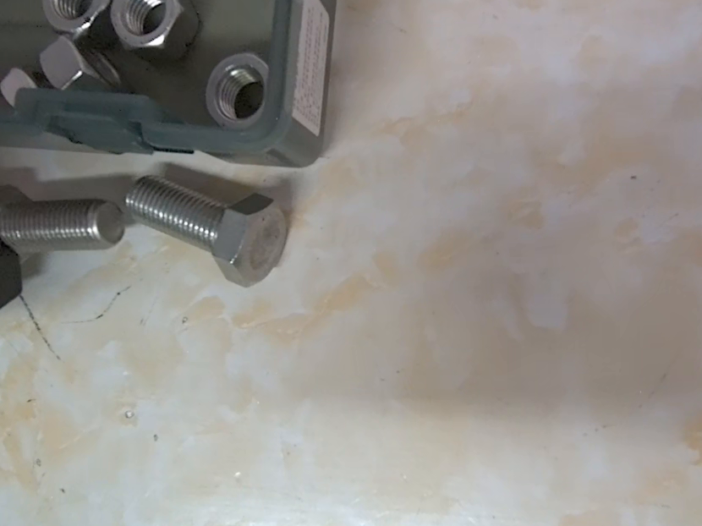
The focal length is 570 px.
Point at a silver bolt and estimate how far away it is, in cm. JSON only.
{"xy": [237, 232], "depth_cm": 16.8}
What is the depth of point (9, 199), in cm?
19.7
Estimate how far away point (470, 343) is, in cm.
17.9
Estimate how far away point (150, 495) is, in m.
0.195
